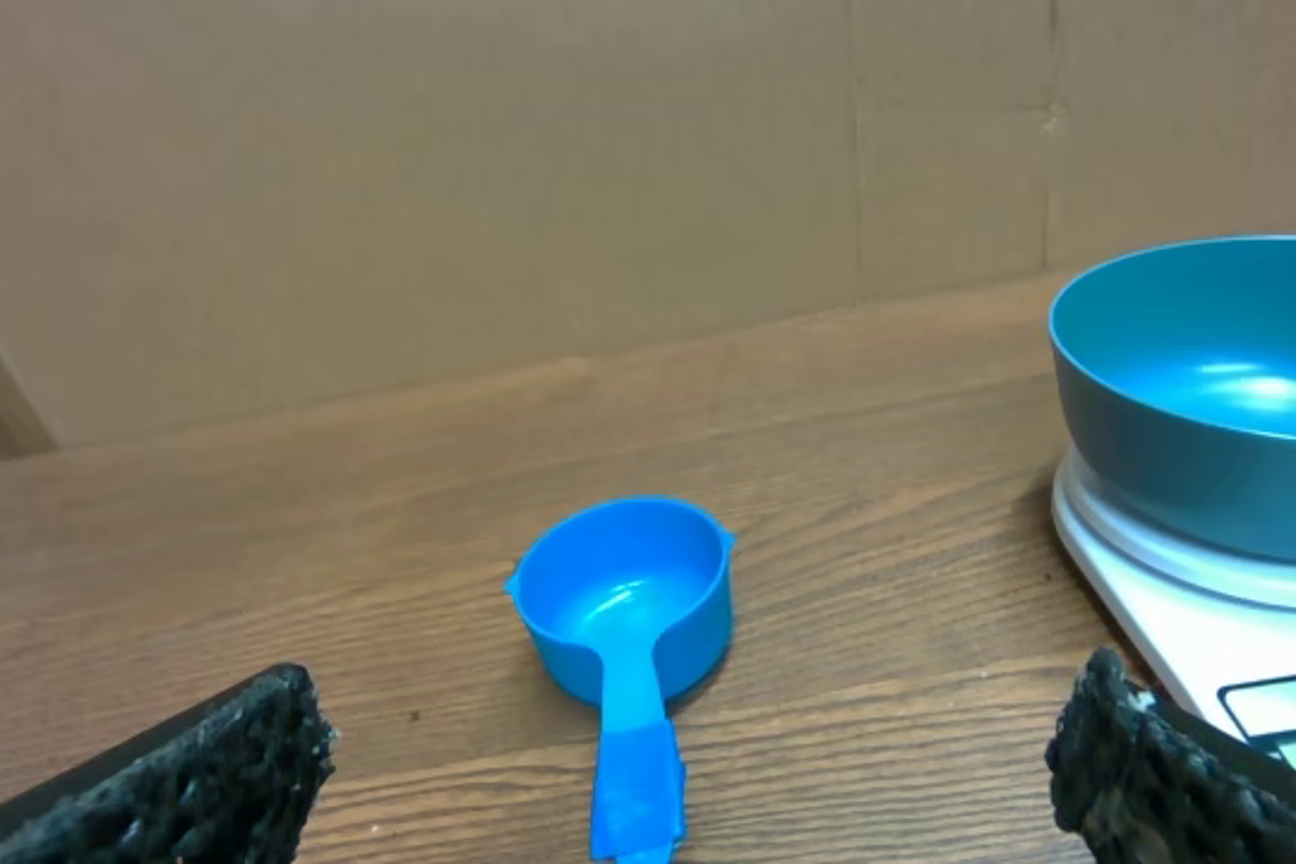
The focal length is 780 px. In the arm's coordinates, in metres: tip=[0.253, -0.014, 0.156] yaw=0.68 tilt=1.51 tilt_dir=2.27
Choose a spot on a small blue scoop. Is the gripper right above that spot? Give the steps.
Small blue scoop: pixel (620, 584)
Spot straight below the gripper: below the picture
Gap right in the picture ≈ -0.063 m
Gap up in the picture ≈ 0.208 m
Picture right, in the arm's axes = (cos(yaw), sin(yaw)) = (cos(0.68), sin(0.68)) = (0.778, 0.629)
Picture up, in the arm's axes = (-sin(yaw), cos(yaw)) = (-0.629, 0.778)
Move = gap right × picture right + gap up × picture up = -0.063 × (0.778, 0.629) + 0.208 × (-0.629, 0.778) = (-0.180, 0.122) m
Target = tip + move = (0.253, -0.014) + (-0.180, 0.122) = (0.073, 0.108) m
Length of the move = √((-0.180)² + 0.122²) = 0.217 m
Lined up (within 0.02 m)? 0.217 ≥ 0.02, so no
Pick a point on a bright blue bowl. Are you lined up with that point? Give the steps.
Bright blue bowl: pixel (1266, 351)
Spot straight below the gripper: below the picture
Gap right in the picture ≈ 0.240 m
Gap up in the picture ≈ 0.257 m
Picture right, in the arm's axes = (cos(yaw), sin(yaw)) = (cos(0.68), sin(0.68)) = (0.778, 0.629)
Picture up, in the arm's axes = (-sin(yaw), cos(yaw)) = (-0.629, 0.778)
Move = gap right × picture right + gap up × picture up = 0.240 × (0.778, 0.629) + 0.257 × (-0.629, 0.778) = (0.025, 0.351) m
Target = tip + move = (0.253, -0.014) + (0.025, 0.351) = (0.278, 0.337) m
Length of the move = √(0.025² + 0.351²) = 0.352 m
Lined up (within 0.02 m)? 0.352 ≥ 0.02, so no
